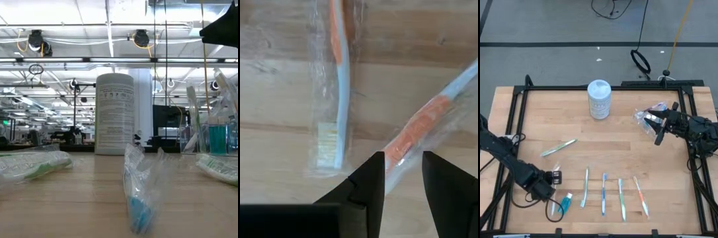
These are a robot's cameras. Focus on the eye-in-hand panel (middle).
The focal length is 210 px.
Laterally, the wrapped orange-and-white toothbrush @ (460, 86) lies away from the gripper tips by 3.1 cm right.
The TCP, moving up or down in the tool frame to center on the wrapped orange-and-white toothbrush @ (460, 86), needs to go 3.4 cm up.
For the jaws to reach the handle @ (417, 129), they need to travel 1.0 cm right, 0.8 cm up and 2.1 cm forward.
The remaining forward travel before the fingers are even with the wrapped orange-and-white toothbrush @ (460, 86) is 1.5 cm.
